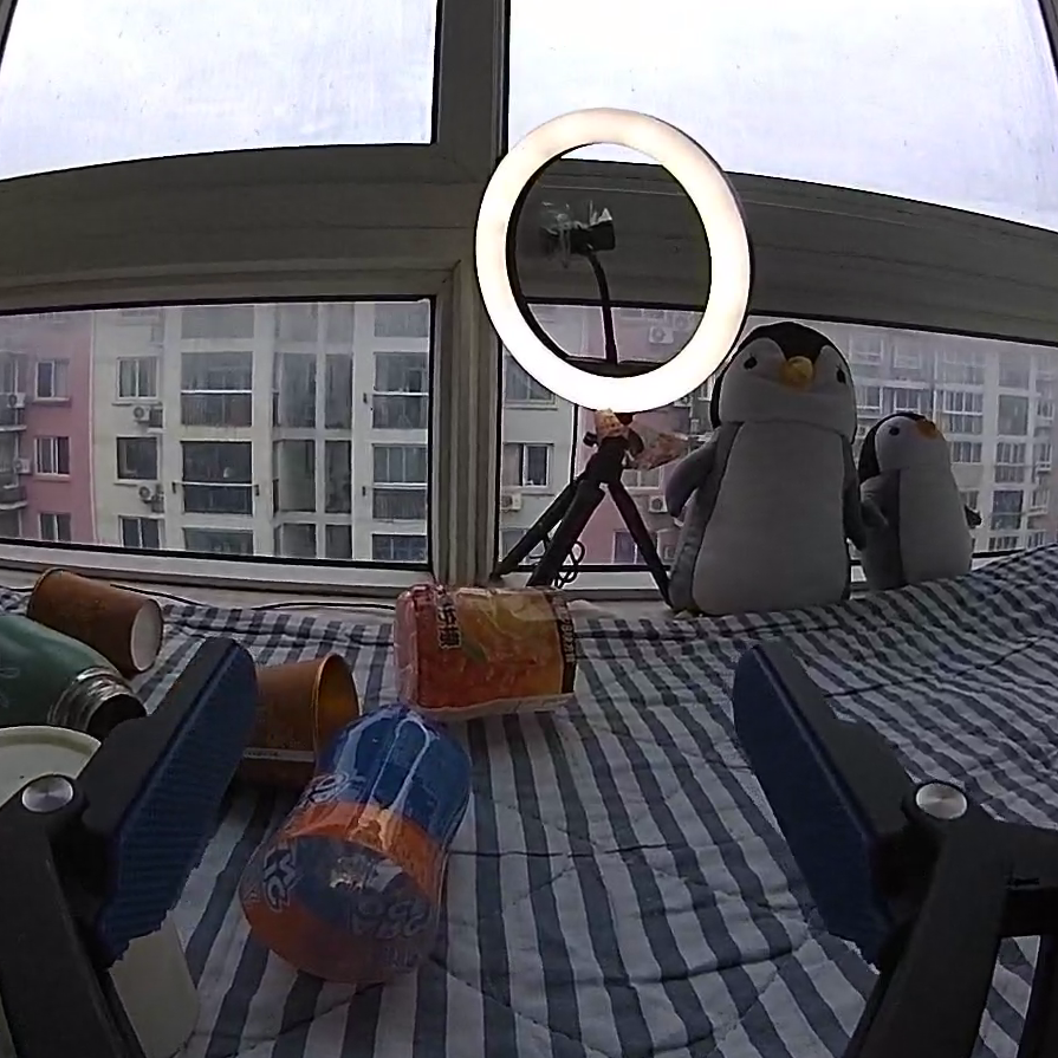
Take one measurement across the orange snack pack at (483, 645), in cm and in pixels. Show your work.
Real size ~ 7.3 cm
Edges: (480, 713), (487, 589)
Size in the image = sqrt((487 - 480)**2 + (713 - 589)**2) = 124 px
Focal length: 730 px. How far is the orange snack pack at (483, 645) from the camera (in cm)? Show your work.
Distance from the camera = focal length * real size / size in the image = 730 * 7.3 / 124 = 43.0 cm
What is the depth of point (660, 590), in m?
0.705
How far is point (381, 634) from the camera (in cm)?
57.6
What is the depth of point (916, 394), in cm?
77.3
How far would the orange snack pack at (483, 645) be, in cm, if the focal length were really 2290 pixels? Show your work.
Distance from the camera = focal length * real size / size in the image = 2290 * 7.3 / 124 = 134.8 cm
